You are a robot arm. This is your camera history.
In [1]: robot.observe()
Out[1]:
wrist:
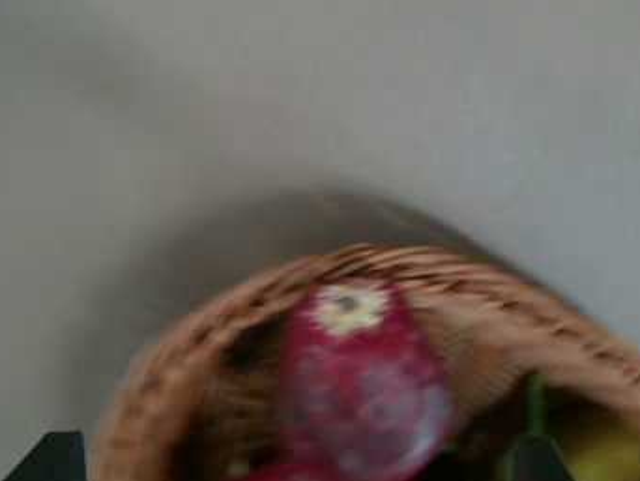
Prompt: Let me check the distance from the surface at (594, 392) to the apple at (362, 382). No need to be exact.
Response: 0.12 metres

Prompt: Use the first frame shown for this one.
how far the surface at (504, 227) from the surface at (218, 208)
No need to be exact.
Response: 0.14 metres

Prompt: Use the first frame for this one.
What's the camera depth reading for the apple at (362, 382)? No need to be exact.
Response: 0.27 metres

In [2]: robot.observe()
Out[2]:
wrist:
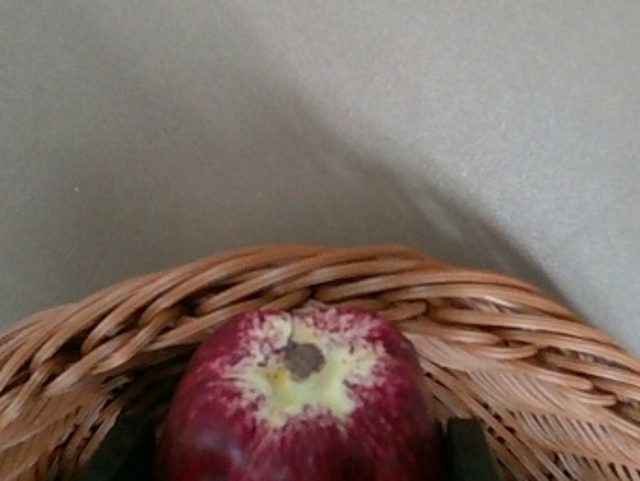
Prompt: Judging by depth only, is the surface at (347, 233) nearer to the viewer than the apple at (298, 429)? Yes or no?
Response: no

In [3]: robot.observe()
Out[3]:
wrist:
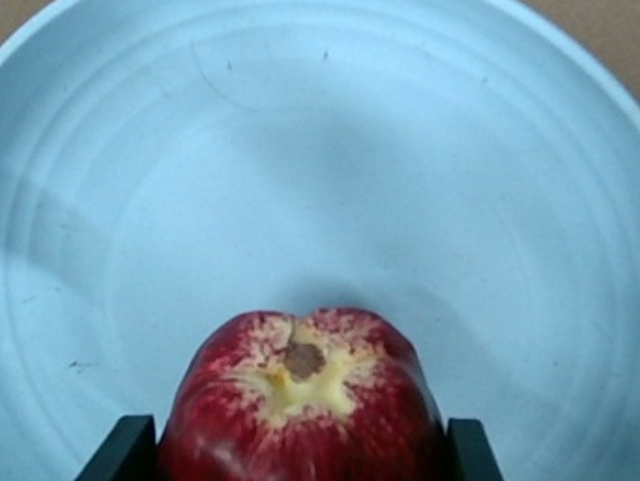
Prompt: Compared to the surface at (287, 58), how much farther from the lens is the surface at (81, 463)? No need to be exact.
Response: 0.05 metres

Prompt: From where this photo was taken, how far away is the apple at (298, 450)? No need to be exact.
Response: 0.14 metres

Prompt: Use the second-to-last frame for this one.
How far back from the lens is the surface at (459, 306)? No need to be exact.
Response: 0.16 metres

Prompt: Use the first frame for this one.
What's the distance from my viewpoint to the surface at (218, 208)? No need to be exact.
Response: 0.35 metres

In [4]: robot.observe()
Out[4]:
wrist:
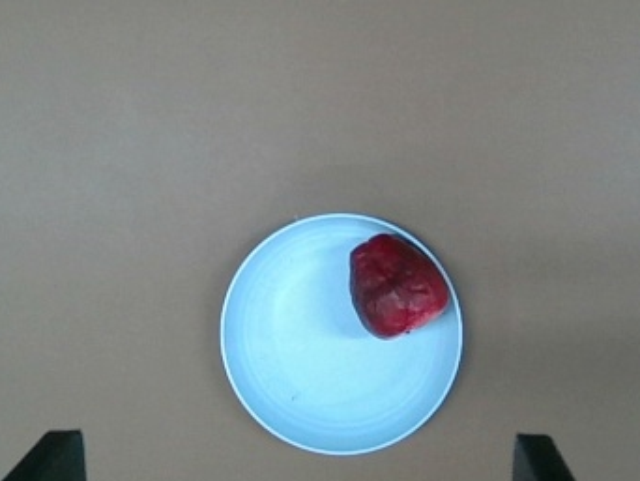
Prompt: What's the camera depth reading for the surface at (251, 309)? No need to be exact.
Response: 0.62 metres

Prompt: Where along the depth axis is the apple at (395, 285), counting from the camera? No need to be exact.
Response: 0.54 metres

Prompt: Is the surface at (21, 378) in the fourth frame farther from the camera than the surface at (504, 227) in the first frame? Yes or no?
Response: yes

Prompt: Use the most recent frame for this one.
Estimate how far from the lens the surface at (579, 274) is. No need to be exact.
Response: 0.61 metres

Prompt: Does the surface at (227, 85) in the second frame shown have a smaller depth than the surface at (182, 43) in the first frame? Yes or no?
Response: yes

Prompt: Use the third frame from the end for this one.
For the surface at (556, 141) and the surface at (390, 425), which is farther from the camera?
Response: the surface at (556, 141)

